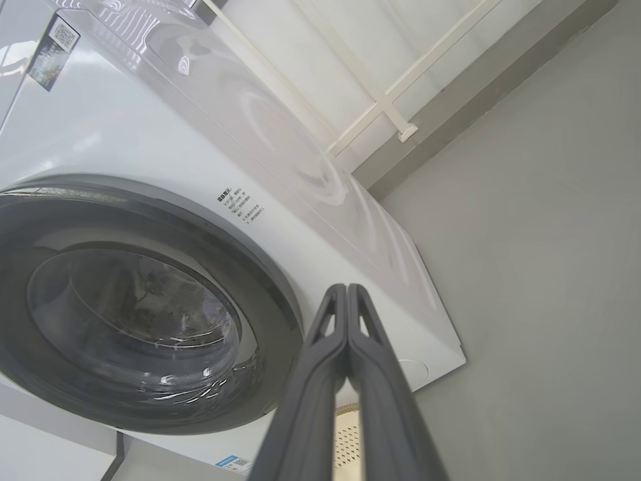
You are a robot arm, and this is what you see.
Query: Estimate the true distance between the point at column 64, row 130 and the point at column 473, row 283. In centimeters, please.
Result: 71.5 cm
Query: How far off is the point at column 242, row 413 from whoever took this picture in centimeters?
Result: 55.2 cm
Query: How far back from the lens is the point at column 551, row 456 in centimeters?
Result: 39.2 cm
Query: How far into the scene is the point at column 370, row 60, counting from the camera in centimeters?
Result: 121.2 cm
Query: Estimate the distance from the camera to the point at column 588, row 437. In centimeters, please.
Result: 37.6 cm
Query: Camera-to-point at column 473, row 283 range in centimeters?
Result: 68.8 cm
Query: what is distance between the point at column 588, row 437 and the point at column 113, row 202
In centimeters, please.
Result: 63.6 cm
